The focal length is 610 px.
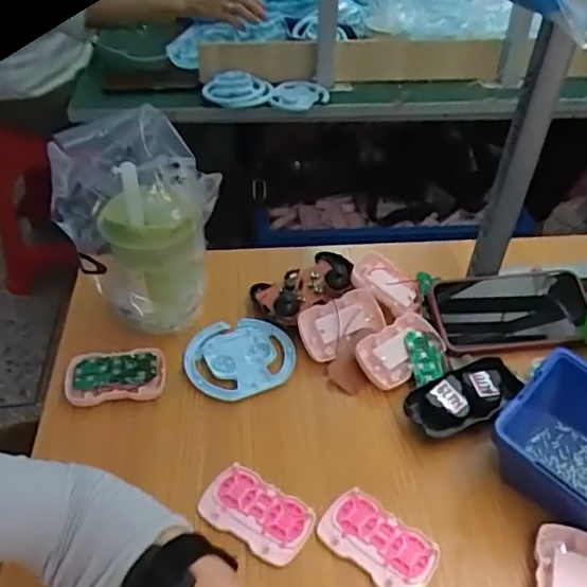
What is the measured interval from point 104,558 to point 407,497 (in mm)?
258

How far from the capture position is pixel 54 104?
1.129 m

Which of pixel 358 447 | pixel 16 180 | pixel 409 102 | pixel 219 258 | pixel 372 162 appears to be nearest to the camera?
pixel 358 447

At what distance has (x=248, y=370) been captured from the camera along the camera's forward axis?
0.584 m

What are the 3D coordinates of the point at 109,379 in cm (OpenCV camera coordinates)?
(-16.7, 7.9, 55.7)

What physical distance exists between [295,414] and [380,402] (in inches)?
3.21

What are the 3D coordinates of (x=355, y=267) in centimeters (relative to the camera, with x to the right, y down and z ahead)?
(6.7, -2.8, 66.2)

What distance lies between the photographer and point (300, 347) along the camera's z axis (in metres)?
0.614

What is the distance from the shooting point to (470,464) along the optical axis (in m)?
0.511

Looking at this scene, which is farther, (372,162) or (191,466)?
(372,162)

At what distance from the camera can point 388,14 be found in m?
1.069

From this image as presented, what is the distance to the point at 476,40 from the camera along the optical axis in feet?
3.548

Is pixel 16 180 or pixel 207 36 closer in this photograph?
pixel 207 36

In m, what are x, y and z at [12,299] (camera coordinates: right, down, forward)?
(-0.776, 0.016, 1.688)

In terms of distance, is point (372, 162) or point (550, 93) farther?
point (372, 162)

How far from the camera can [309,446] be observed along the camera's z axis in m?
0.544

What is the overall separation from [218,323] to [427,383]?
0.702 feet

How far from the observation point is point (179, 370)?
58.8 centimetres

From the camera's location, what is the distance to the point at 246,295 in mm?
654

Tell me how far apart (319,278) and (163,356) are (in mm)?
185

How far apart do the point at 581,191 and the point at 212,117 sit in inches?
60.04

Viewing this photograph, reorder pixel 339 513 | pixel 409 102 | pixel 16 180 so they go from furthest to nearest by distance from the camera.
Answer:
pixel 16 180 > pixel 409 102 > pixel 339 513

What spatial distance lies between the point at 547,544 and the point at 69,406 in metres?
0.415
